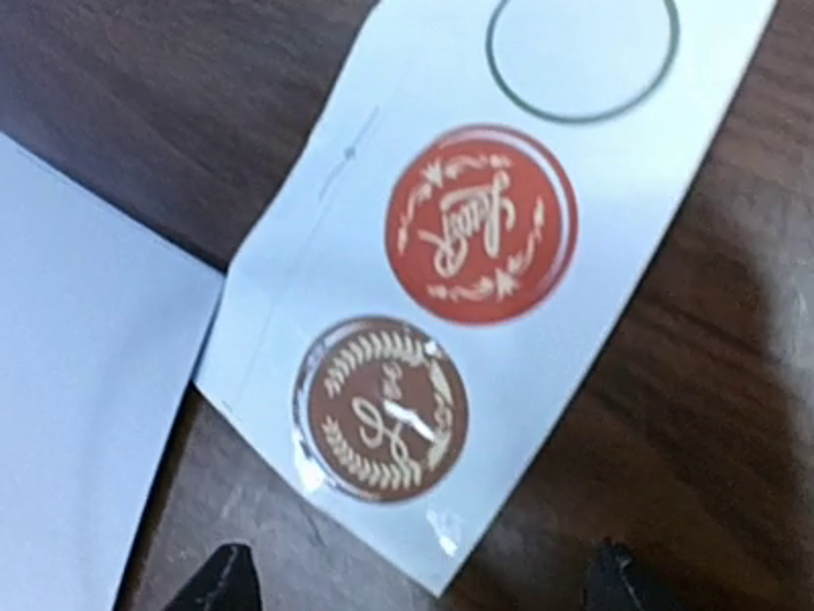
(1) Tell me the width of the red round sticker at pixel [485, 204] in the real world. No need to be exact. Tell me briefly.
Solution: Somewhere near 0.03 m.
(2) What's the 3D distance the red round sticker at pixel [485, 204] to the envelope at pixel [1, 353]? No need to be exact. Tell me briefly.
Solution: They're about 0.14 m apart.
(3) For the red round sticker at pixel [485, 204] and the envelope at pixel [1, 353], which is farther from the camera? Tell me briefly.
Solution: The envelope, I'd say.
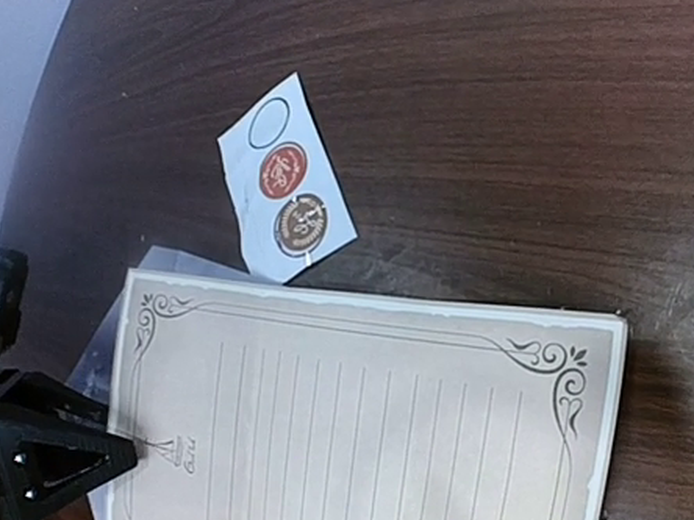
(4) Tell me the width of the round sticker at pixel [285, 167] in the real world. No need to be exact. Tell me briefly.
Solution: Somewhere near 0.03 m.
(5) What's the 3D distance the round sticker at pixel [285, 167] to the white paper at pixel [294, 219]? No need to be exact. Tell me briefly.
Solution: They're about 0.03 m apart.
